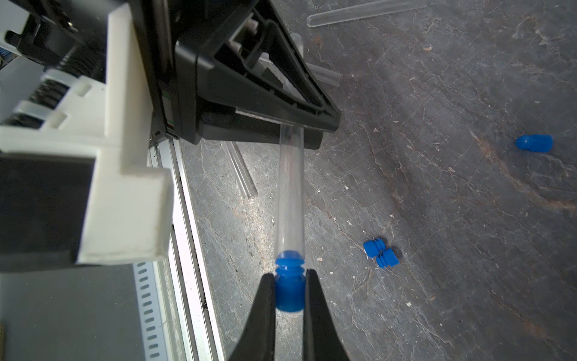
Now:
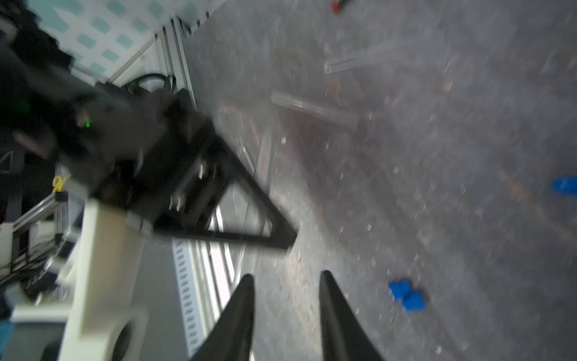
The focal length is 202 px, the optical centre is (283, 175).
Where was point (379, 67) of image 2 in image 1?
[363, 27]
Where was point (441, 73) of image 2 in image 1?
[422, 36]
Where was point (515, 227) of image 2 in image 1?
[482, 183]
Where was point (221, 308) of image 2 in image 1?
[182, 280]
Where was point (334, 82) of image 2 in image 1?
[316, 39]
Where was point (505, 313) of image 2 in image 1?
[469, 264]
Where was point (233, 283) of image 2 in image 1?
[198, 252]
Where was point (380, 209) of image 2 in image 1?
[358, 169]
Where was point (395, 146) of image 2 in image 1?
[375, 105]
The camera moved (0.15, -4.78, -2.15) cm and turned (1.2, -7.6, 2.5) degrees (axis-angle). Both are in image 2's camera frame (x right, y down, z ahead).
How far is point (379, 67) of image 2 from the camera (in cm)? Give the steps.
Same point in image 1: (363, 27)
Lens distortion: small, but non-square pixels can throw off triangulation
Depth by eye ≈ 28.7 cm
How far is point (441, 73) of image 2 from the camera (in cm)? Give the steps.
Same point in image 1: (422, 36)
Lens distortion: small, but non-square pixels can throw off triangulation
Depth by eye ≈ 25.5 cm
